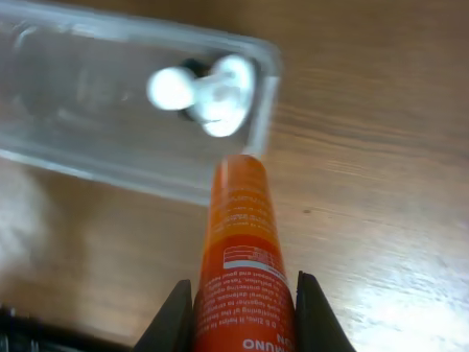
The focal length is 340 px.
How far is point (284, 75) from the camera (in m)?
0.34
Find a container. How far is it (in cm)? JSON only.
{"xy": [18, 92], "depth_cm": 39.8}
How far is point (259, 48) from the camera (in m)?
0.34
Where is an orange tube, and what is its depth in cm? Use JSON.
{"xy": [241, 238], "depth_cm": 9.8}
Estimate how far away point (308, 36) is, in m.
0.33
